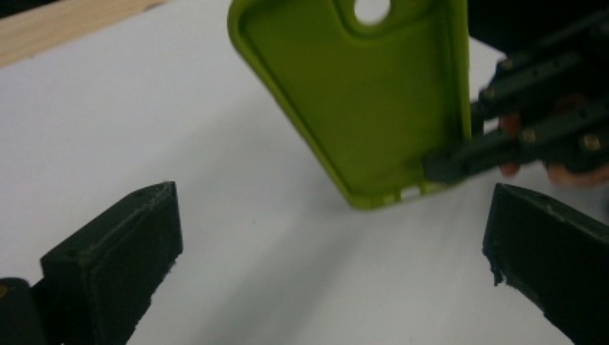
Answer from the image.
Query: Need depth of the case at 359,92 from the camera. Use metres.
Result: Looking through the camera, the case at 359,92 is about 0.140m away.
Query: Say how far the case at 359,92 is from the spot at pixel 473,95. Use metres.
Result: The distance of the case at 359,92 from the spot at pixel 473,95 is about 0.270m.
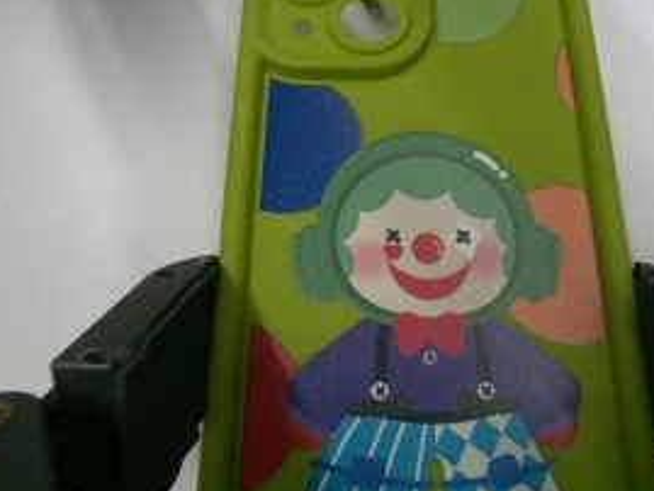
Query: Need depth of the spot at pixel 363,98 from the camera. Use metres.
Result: Looking through the camera, the spot at pixel 363,98 is about 0.092m away.
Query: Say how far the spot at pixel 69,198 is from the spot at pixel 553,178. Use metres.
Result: The distance of the spot at pixel 69,198 from the spot at pixel 553,178 is about 0.097m.
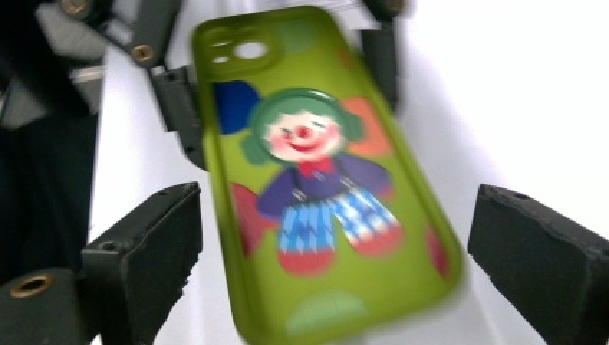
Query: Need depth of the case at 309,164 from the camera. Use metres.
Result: Looking through the camera, the case at 309,164 is about 0.105m away.
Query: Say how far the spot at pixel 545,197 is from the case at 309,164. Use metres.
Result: The distance of the spot at pixel 545,197 from the case at 309,164 is about 0.168m.
